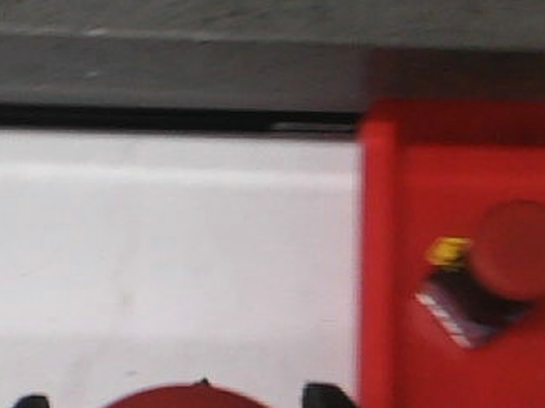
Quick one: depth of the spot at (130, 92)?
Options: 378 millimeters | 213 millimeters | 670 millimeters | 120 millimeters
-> 378 millimeters
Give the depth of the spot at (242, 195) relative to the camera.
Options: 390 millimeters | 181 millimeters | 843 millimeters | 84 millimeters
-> 390 millimeters
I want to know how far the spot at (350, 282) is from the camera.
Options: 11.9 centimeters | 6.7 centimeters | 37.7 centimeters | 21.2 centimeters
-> 37.7 centimeters
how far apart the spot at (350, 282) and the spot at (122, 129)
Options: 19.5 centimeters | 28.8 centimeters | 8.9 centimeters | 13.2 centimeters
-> 13.2 centimeters
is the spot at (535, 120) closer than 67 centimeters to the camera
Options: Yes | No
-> Yes
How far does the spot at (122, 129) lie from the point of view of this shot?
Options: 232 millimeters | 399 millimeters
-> 399 millimeters
